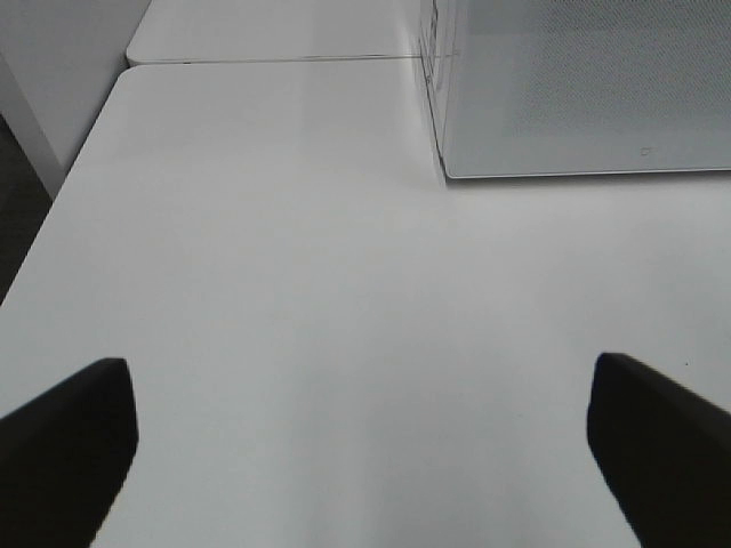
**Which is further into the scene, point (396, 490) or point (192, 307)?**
point (192, 307)

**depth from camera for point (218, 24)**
72.7 cm

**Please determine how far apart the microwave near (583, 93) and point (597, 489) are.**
27.4 cm

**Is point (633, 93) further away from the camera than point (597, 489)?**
yes

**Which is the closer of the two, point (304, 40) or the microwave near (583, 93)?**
the microwave near (583, 93)

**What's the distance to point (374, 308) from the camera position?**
41.0 cm

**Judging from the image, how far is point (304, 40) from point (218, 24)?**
12.6 cm

